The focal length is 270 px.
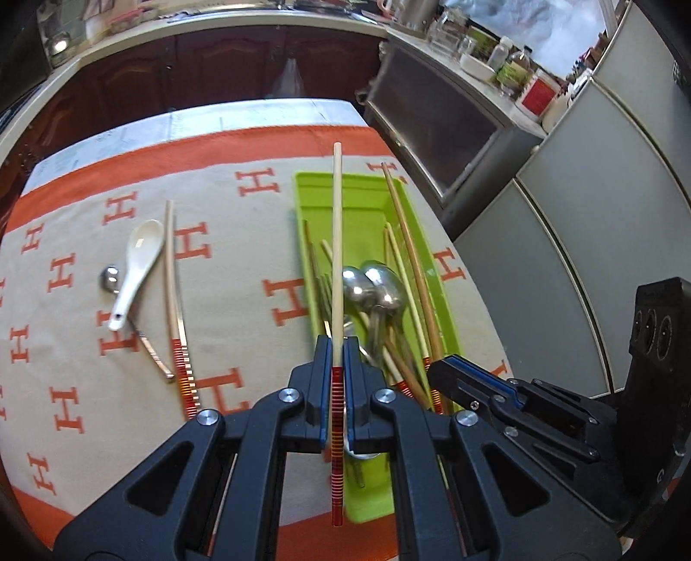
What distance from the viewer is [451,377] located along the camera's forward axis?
132mm

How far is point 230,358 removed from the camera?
19.5 cm

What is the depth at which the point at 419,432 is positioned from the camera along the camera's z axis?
0.062 meters

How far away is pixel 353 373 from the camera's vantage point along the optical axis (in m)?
0.092

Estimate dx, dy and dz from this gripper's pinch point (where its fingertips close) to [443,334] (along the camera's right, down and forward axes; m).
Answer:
(0.089, 0.020, 0.079)

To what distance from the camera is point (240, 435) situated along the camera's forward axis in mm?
64

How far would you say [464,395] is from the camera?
0.117 meters

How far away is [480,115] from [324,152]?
1.512 ft

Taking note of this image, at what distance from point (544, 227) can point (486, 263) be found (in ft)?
0.676

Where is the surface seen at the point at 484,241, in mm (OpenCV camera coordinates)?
(383, -77, 621)

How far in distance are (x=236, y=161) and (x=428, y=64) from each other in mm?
678

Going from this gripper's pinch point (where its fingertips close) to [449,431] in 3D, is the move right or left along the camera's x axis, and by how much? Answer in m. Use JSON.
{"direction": "right", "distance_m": 0.034}

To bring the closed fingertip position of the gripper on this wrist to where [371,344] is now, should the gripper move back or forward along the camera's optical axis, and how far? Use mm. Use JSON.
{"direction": "forward", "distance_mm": 81}

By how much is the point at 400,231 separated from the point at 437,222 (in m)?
0.091

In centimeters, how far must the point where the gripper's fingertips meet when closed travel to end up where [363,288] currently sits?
10.6

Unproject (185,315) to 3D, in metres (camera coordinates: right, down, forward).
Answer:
(-0.134, 0.040, 0.201)

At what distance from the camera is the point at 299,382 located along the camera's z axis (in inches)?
3.48

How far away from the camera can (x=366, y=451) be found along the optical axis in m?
0.067

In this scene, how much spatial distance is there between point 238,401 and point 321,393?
0.454ft

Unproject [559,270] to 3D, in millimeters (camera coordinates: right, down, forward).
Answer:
(467, 1, 420)

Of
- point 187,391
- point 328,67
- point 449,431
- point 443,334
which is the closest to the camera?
point 449,431

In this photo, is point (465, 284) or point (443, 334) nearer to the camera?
point (443, 334)

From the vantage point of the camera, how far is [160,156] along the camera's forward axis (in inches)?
10.84

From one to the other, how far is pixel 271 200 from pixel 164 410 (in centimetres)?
23.5

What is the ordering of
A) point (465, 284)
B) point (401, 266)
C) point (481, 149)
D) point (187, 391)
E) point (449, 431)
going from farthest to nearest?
point (481, 149) → point (465, 284) → point (401, 266) → point (187, 391) → point (449, 431)

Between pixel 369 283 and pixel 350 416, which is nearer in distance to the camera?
pixel 350 416

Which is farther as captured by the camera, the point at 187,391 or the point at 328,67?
the point at 328,67
